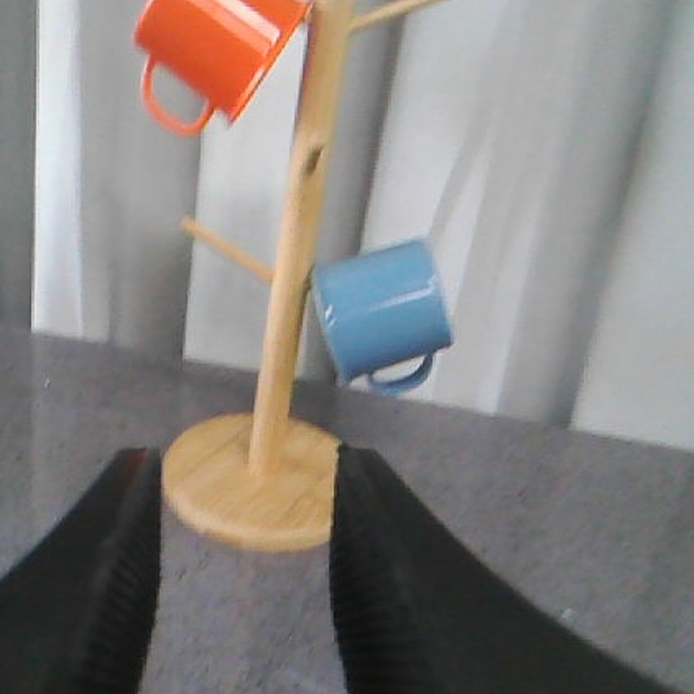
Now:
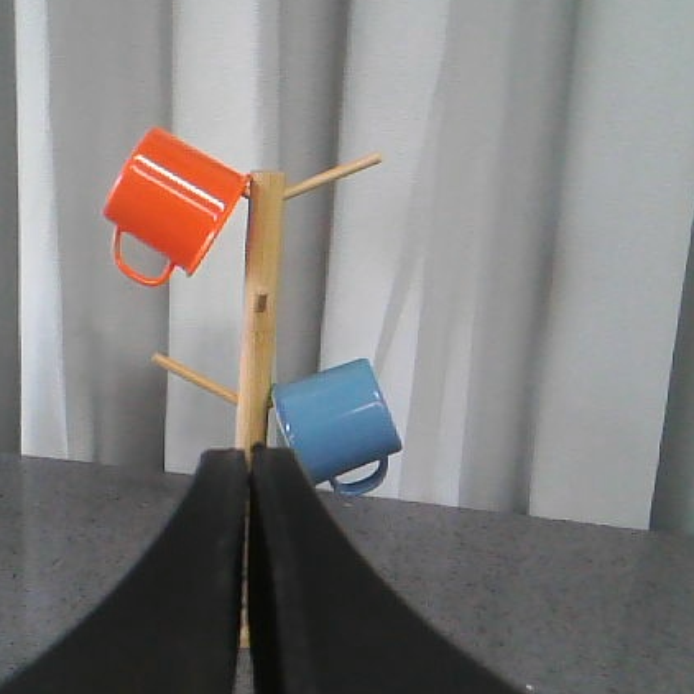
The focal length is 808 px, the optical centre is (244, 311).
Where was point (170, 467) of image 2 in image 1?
[189, 354]
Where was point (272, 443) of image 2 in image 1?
[306, 331]
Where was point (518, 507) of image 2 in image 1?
[561, 419]
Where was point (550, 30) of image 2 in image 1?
out of view
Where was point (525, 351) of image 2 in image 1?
[592, 250]
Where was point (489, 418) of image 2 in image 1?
[542, 322]
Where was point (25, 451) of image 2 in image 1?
[37, 326]
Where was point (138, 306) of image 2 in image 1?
[164, 175]
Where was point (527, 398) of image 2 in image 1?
[587, 303]
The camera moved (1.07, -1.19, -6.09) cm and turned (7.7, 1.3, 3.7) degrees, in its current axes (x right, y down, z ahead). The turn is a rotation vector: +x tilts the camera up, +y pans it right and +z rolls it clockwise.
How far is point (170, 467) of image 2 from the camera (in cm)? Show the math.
Match in image 1: (189, 354)
Lens distortion: small
Corrected for the turn = (189, 354) rotated by (-7.7, -1.3, -3.7) degrees = (176, 469)
Parallax in x = 176 − 170 = 6 px, too small to triangulate
Depth by eye ≈ 75.1 cm
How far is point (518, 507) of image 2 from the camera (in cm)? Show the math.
Match in image 1: (561, 419)
Lens distortion: small
Corrected for the turn = (561, 419) rotated by (-7.7, -1.3, -3.7) degrees = (558, 510)
Parallax in x = 558 − 518 = 40 px
Pixels from centre = 558 − 244 = 314 px
Depth = (focal length × move right − pixels from centre × move ahead) ÷ parallax = (808 × 1.07 − 314 × (-6.09)) ÷ 40 = (864.56 − (-1912.26)) ÷ 40 = 2776.82 ÷ 40 = 69.4 cm
